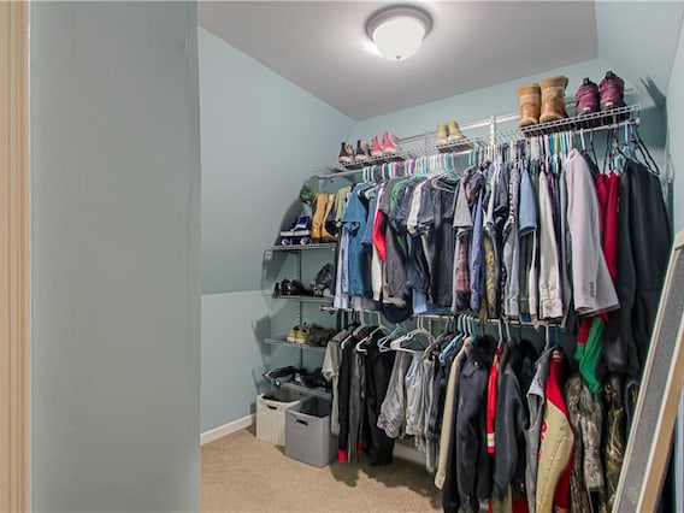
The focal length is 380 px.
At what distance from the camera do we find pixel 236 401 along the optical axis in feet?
10.2

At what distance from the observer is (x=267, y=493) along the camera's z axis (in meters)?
2.20

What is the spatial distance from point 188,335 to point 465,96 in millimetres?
2623

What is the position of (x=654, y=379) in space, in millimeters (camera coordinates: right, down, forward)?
(829, 327, 984)

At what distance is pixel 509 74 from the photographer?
2.36 m

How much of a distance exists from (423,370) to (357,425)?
0.59 m

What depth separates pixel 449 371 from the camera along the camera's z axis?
2.02 metres

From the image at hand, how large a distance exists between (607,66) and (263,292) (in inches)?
113

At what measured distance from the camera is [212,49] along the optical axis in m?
2.02

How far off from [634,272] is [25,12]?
74.6 inches

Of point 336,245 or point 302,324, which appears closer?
point 336,245

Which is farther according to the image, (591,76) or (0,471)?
(591,76)

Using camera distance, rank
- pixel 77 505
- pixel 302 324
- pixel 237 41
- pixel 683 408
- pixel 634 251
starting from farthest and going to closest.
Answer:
pixel 302 324 > pixel 237 41 > pixel 634 251 > pixel 683 408 > pixel 77 505

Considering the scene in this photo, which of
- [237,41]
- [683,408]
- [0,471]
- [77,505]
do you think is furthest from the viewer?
[237,41]

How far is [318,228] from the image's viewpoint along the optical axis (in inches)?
110

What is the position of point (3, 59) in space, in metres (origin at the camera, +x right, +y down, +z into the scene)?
(-0.35, -0.20, 0.41)

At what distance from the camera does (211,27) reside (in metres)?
1.95

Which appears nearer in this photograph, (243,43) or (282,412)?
(243,43)

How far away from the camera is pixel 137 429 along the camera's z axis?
1.80 ft

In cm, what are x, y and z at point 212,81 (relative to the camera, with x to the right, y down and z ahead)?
(-70, -96, 213)

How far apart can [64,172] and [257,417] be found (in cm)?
283

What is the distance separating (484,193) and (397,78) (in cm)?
105

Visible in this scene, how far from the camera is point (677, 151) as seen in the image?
1464 mm
